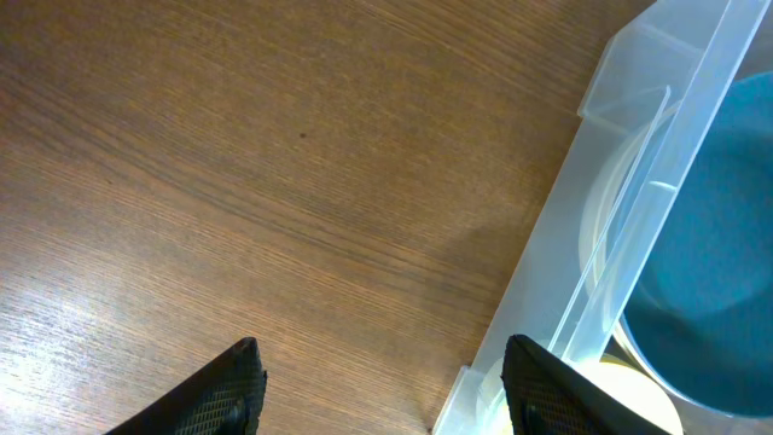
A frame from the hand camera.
**Question:** Is the blue bowl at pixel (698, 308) at a distance of less than 480mm from the tips of the gripper fingers?
A: Yes B: No
**Answer:** A

**Question:** Please report the distance between the fingertips and the container at pixel (597, 277).
A: 124mm B: 81mm
**Answer:** A

